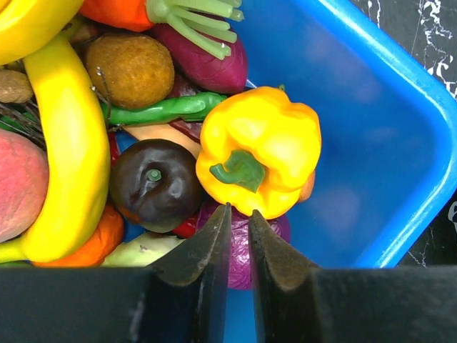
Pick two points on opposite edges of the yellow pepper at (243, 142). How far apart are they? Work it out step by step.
Physical span ≈ 6.7 cm
Edges: (203, 122), (309, 176)
Apparent span = √((309 − 203)² + (176 − 122)²) = 119 px
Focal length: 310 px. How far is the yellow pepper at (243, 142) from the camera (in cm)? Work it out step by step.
Distance from the camera = focal length × physical span ÷ apparent span = 310 × 6.7 ÷ 119 = 17.5 cm
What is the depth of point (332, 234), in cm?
20.4
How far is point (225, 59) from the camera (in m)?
0.198
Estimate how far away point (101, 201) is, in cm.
19.7
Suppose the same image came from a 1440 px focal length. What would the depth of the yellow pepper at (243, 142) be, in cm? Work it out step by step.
Distance from the camera = focal length × physical span ÷ apparent span = 1440 × 6.7 ÷ 119 = 81.1 cm
